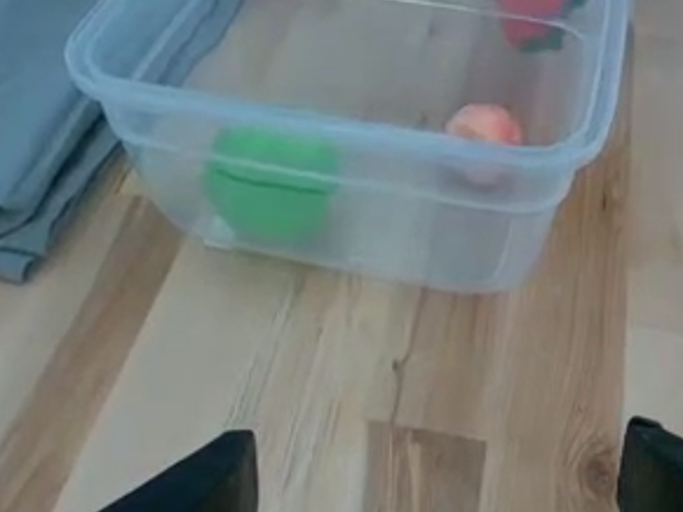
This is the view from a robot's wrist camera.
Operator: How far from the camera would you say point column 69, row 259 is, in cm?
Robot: It's roughly 30.9 cm from the lens.
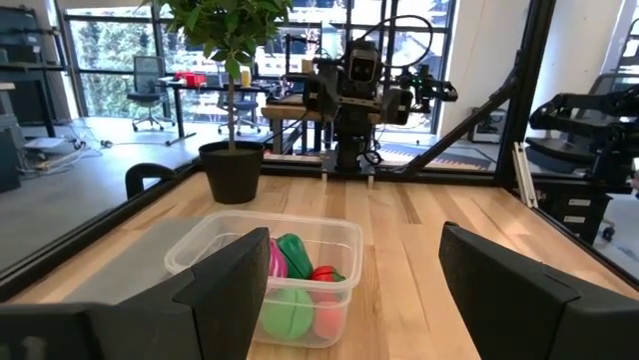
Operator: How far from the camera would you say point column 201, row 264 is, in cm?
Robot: It's roughly 7.7 cm from the lens.
